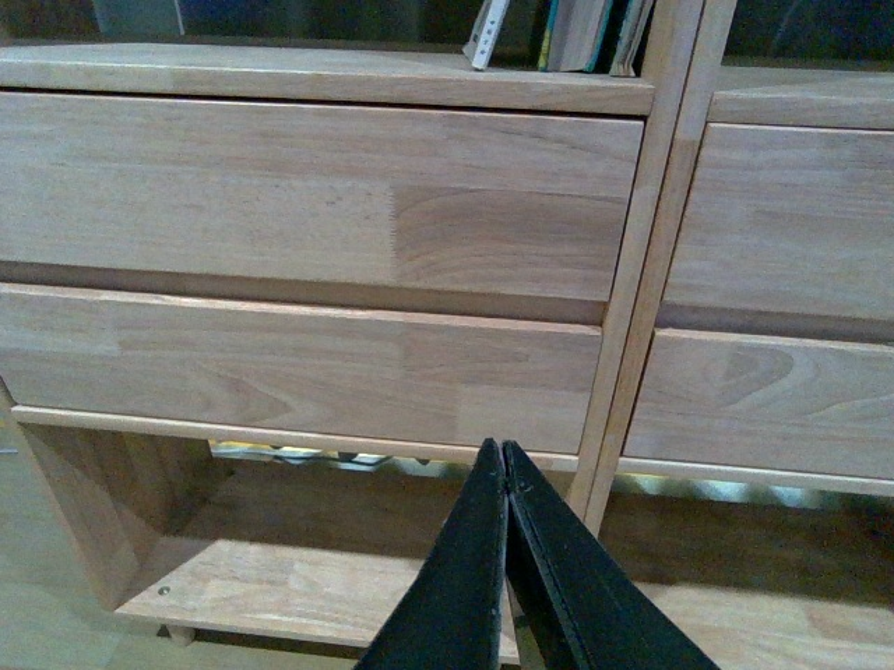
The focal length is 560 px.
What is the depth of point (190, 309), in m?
0.453
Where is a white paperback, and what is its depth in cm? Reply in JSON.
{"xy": [488, 34], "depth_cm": 36.5}
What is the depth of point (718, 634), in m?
0.709
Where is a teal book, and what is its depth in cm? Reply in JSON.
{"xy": [585, 34], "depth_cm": 37.3}
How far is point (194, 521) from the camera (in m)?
0.846
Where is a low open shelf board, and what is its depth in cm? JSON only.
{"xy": [281, 588], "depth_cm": 75.7}
